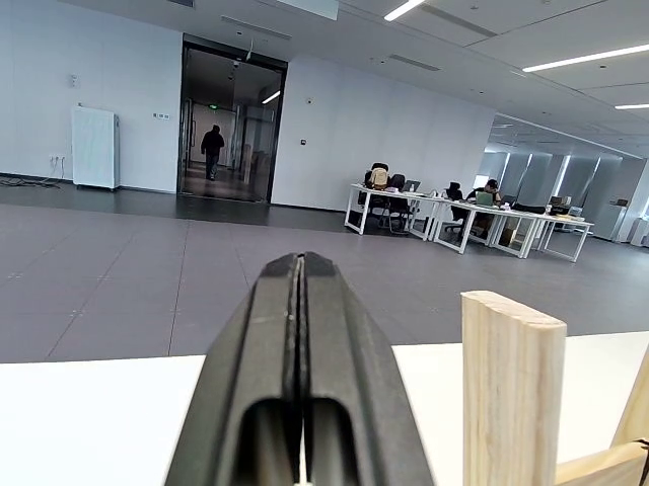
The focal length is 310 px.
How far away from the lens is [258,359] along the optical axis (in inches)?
2.44

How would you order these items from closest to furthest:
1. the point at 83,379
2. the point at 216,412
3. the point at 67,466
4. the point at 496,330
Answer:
the point at 216,412 → the point at 496,330 → the point at 67,466 → the point at 83,379

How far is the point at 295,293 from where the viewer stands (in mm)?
76

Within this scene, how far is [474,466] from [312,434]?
0.15m

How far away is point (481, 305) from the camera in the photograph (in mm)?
145

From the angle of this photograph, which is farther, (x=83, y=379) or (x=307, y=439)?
(x=83, y=379)

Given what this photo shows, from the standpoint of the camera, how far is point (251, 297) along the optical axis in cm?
7.5

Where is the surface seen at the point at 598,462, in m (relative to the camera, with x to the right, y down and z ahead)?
(0.166, 0.125, 0.179)

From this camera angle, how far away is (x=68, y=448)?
266mm

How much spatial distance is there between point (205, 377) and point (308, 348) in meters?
0.02

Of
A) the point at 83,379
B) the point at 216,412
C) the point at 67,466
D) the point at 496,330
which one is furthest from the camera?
the point at 83,379

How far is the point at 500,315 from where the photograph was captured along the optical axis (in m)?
0.14

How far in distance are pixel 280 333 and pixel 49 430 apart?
349 mm

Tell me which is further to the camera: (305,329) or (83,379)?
(83,379)

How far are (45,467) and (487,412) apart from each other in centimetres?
33.5

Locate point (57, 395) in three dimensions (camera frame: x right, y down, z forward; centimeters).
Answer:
(-26.8, 14.7, 31.3)

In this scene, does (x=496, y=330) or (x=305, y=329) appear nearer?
(x=305, y=329)

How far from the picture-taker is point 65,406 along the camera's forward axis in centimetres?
30.4

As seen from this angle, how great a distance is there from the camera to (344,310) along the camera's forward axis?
0.07 m

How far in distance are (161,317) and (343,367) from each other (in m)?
1.72

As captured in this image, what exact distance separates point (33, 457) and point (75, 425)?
39 mm

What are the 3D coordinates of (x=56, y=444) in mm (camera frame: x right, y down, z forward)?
(-230, 169, 265)

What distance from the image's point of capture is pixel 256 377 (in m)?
0.06
